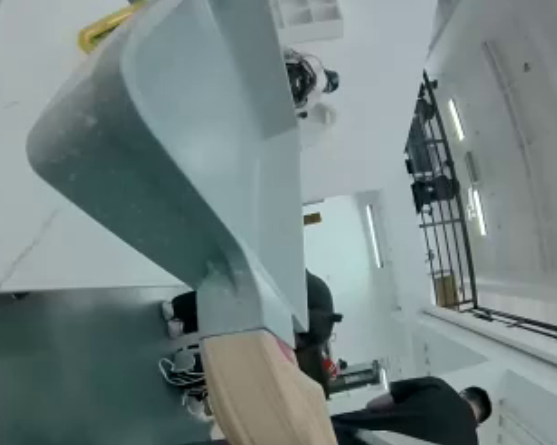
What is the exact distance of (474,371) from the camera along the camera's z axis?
154.8 centimetres

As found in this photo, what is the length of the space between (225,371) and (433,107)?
5.540 m

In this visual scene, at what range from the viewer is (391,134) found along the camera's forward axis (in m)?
2.935

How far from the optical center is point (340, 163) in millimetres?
2977

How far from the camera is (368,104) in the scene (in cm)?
294.8

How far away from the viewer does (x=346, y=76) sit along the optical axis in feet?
9.767

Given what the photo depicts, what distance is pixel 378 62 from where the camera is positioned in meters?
2.984

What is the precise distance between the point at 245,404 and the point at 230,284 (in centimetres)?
4.2

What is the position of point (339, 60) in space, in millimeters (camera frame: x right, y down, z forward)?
(617, -1862, 3012)

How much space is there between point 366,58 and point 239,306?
3625 millimetres

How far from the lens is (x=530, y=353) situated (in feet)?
4.933

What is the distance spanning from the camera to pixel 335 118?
297.2 cm

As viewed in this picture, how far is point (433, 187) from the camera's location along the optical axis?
14.268ft

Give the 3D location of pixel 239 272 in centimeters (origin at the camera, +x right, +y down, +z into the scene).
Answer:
(-1.4, 1.8, 9.9)

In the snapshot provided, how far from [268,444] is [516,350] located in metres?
2.824

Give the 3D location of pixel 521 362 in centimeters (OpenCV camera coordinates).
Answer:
(195.1, 101.0, 145.8)
